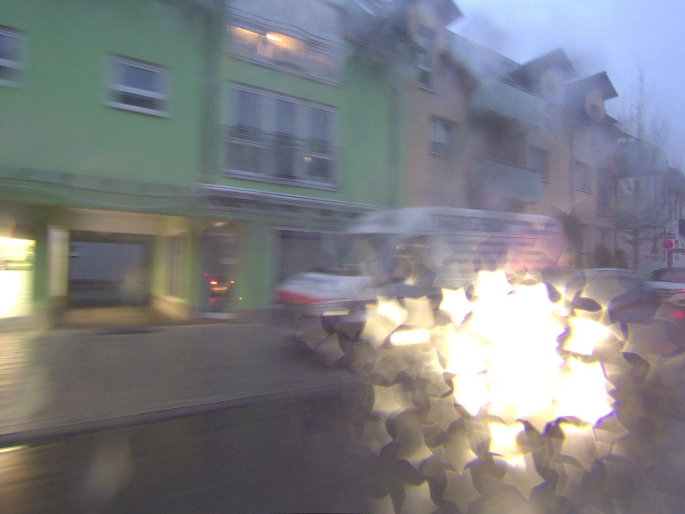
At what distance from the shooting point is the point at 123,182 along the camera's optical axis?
862cm

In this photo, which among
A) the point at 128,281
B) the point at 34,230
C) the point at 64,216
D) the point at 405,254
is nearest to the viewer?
the point at 405,254

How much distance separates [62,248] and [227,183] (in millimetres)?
6455

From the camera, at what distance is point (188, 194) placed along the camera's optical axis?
937cm

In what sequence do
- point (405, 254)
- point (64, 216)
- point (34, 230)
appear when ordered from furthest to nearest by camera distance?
point (64, 216), point (34, 230), point (405, 254)

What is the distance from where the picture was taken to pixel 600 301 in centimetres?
488

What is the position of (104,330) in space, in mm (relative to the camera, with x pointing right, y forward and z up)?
(-4678, 8055, -1387)

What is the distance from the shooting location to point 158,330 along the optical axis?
8.38 metres

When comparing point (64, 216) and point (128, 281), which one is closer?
point (64, 216)

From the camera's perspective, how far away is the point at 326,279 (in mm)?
6562

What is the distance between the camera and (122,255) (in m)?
26.7

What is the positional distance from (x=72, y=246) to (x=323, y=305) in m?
24.4

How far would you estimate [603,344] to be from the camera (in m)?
4.50

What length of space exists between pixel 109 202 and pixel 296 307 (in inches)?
189

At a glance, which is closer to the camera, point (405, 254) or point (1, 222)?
point (405, 254)

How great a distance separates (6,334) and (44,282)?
125 centimetres

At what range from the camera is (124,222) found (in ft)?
44.7

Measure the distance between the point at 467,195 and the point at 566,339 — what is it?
1180 cm

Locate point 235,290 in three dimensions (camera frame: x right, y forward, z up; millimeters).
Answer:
(-2599, 10047, -779)

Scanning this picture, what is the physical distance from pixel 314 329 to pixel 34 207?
22.1ft

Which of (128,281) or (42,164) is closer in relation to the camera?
(42,164)

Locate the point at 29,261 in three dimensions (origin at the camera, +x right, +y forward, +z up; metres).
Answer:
(-6.66, 8.66, -0.10)

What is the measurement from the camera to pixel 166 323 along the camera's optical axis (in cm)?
905
